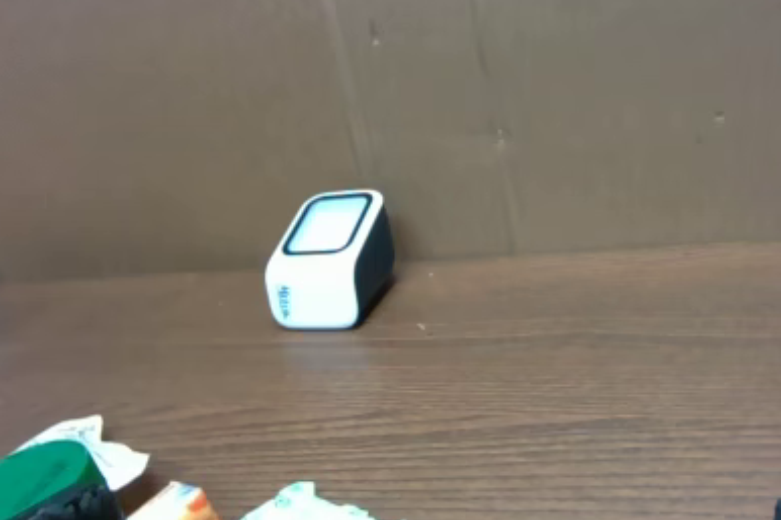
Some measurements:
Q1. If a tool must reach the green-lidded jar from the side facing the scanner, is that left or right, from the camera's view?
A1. Right

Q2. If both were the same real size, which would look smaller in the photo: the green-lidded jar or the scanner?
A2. The scanner

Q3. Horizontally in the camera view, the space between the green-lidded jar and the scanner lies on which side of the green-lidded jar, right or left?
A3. Right

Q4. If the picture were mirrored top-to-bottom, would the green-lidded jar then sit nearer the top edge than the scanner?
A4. Yes

